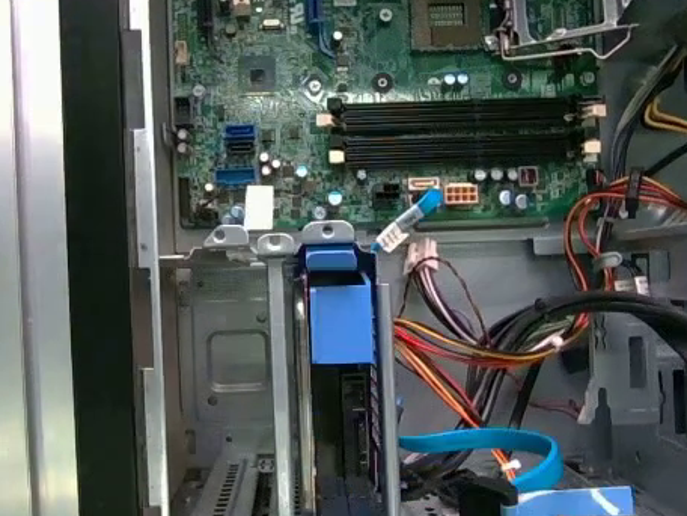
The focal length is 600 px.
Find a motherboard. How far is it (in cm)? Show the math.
Pixel: (344, 79)
Endpoints: (172, 67), (595, 67)
Size in pixels = 595 - 172 = 423 px
True size ≈ 24.3 cm
Depth = focal length · true size / size in pixels = 600 · 24.3 / 423 = 34.5 cm
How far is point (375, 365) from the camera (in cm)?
21.1
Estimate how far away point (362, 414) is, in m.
0.20
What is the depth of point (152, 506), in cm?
19.0
